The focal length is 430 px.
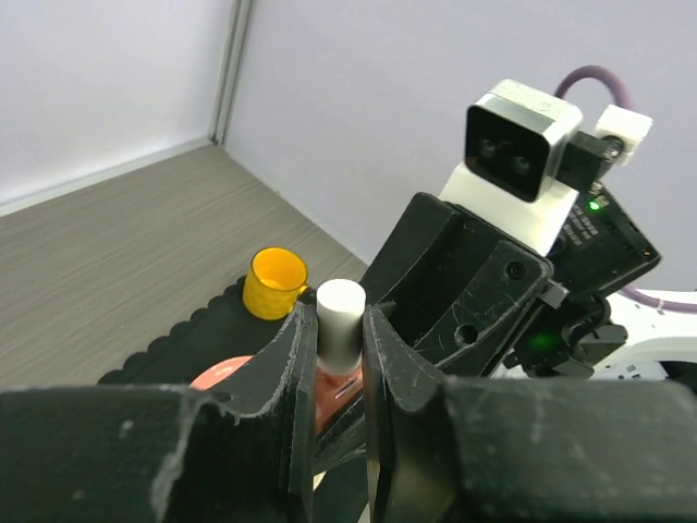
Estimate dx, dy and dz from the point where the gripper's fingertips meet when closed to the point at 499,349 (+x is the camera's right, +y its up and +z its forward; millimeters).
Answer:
(68, -19, 35)

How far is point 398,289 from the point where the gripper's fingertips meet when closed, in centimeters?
5.0

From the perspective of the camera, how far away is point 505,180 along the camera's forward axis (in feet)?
0.647

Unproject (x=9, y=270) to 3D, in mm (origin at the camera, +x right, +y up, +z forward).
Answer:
(-475, -10, 590)

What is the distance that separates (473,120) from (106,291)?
607 mm

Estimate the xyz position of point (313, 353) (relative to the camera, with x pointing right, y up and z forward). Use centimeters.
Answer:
(-0.9, -2.2, 10.3)

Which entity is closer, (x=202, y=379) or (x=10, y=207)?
(x=202, y=379)

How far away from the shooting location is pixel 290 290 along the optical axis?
2.093ft

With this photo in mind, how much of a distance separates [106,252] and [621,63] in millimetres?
782

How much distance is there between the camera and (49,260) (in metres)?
0.622

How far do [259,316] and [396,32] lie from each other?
0.503 m

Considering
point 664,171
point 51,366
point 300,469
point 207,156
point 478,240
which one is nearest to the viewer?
point 300,469

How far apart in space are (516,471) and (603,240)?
0.240 m

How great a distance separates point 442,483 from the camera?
0.128 feet

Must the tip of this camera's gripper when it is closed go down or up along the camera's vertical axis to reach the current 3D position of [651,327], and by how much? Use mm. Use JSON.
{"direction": "down", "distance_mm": 31}

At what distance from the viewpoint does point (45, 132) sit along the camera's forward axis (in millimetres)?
654

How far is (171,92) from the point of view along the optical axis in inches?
31.75

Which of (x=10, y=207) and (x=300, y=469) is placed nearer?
(x=300, y=469)

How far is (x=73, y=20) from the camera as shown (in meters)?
0.587

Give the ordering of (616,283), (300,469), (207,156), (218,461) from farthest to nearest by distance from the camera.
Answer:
(207,156), (616,283), (300,469), (218,461)

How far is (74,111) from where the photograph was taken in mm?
673

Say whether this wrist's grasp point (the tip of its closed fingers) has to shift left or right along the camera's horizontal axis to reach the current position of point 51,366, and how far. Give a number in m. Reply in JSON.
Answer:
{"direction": "left", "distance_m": 0.369}

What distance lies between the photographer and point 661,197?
0.591 meters

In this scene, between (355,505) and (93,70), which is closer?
(355,505)

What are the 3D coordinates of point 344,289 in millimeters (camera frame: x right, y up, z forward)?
(-2, -8, 135)

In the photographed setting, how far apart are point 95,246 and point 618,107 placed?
70.4cm
